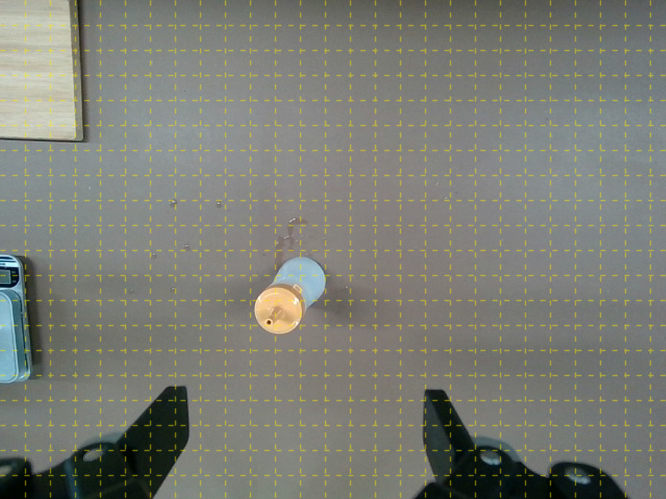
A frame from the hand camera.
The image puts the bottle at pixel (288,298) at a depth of 43.5 cm.
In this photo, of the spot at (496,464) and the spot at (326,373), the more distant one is the spot at (326,373).
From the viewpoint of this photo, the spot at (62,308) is 63.3 cm away.
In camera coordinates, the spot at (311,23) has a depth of 54.4 cm.
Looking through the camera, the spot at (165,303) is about 61.8 cm away.
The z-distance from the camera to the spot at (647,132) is 53.1 cm.
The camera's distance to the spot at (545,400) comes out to 59.5 cm.
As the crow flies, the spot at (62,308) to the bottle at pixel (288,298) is 43.2 cm.
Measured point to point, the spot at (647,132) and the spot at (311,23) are 47.3 cm apart.
